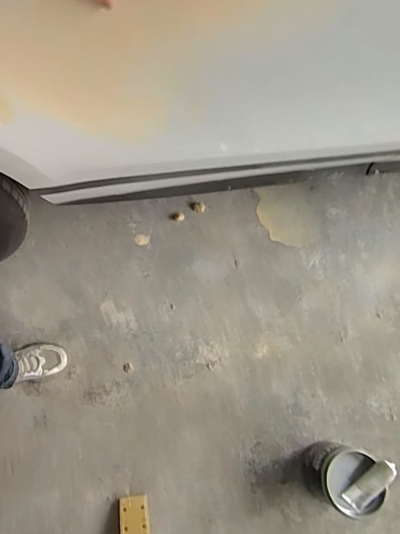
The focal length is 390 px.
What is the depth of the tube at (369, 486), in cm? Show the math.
Endpoints: (349, 505), (394, 464)
True span ≈ 14.1 cm
Span in pixels = sqrt((394 - 349)^2 + (505 - 464)^2) = 61 px
Depth = focal length * true span / span in pixels = 390 * 14.1 / 61 = 90.1 cm
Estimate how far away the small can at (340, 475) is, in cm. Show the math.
Endpoints: (314, 488), (388, 488)
True span ≈ 18.3 cm
Span in pixels = 388 - 314 = 74 px
Depth = focal length * true span / span in pixels = 390 * 18.3 / 74 = 96.4 cm
